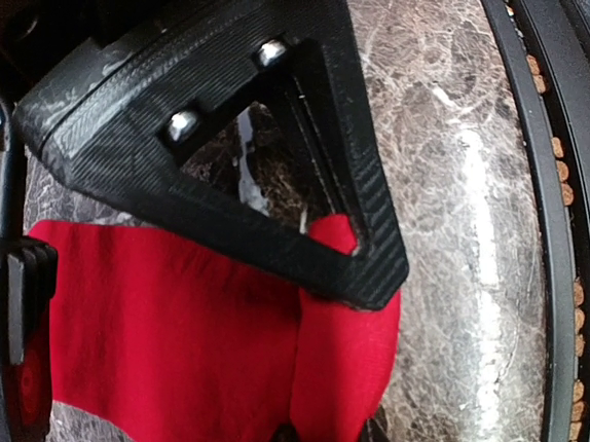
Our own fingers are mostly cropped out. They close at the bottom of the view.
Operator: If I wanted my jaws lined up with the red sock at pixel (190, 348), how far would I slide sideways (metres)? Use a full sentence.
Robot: Compared with the fingertips, the red sock at pixel (190, 348) sits off to the side by 0.045 m to the left.
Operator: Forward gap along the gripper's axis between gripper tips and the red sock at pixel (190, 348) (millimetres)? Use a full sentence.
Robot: The gripper's remaining advance to be level with the red sock at pixel (190, 348) is 23 mm.
